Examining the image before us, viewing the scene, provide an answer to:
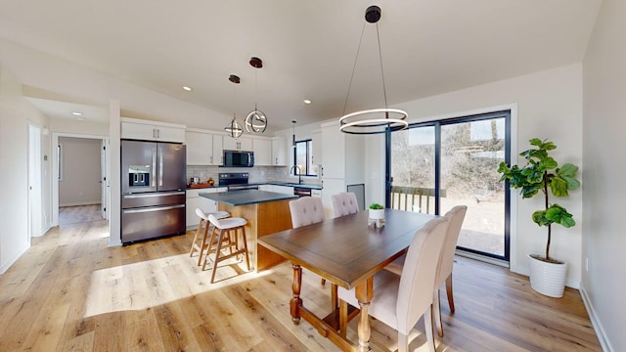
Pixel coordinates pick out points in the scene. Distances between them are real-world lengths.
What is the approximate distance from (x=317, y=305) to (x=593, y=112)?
311cm

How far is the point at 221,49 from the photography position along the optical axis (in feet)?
9.66

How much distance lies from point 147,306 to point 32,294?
1.31 meters

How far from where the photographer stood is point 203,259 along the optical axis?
3230 mm

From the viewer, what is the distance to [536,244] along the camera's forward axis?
8.91 ft

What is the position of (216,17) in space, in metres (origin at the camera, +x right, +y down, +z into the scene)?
(-1.02, -1.69, 2.39)

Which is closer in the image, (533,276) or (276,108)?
(533,276)

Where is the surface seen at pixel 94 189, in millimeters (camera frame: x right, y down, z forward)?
(-7274, 439, 7500)

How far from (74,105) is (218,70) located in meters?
2.49

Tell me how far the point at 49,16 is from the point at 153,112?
2067 mm

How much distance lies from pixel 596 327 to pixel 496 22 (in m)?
2.69

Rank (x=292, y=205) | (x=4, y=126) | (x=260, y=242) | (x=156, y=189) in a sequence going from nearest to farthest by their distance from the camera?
(x=260, y=242), (x=292, y=205), (x=4, y=126), (x=156, y=189)

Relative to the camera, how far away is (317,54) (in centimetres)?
276

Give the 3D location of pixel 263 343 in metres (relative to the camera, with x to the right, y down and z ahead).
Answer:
(-0.38, 1.28, 1.72)

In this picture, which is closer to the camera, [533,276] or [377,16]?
[377,16]

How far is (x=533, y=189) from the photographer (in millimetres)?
2443

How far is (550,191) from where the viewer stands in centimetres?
263

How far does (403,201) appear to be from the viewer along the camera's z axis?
13.2ft

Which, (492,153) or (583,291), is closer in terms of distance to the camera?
(583,291)

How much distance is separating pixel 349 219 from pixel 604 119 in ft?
7.23

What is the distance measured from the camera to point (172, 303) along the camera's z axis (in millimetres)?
2215

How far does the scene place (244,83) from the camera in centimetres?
387

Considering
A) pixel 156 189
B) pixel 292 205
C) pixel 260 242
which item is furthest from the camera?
pixel 156 189
